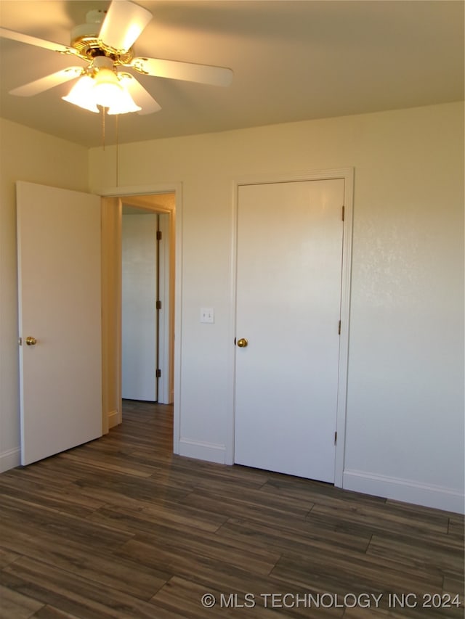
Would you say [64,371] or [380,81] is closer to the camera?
[380,81]

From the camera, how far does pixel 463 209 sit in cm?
273

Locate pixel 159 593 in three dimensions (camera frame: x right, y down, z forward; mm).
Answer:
(-335, 1305, 2078)

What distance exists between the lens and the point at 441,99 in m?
2.67

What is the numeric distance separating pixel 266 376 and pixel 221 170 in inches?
61.9

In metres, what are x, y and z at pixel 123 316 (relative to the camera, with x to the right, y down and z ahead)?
(-1.26, 0.08, 5.19)

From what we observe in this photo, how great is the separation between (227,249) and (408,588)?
2342 millimetres

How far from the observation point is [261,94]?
263 cm

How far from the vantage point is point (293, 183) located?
10.4 ft

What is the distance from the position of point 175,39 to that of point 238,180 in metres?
1.36

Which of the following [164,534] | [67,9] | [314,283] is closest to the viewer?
[67,9]

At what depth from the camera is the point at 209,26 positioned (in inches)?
75.0

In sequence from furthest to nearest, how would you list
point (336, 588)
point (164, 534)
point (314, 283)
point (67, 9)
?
point (314, 283), point (164, 534), point (336, 588), point (67, 9)

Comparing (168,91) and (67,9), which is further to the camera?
(168,91)

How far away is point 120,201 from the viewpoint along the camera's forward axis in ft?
13.9

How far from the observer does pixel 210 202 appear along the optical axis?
135 inches

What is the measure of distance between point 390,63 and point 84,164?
8.72 ft

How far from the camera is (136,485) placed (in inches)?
123

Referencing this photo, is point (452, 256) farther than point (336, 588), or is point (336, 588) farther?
point (452, 256)

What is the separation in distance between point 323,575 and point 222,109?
2.72m

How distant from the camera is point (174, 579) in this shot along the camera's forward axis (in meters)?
2.17

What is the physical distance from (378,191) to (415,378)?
1229 mm

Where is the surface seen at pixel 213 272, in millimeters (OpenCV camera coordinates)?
(-142, -283, 3457)
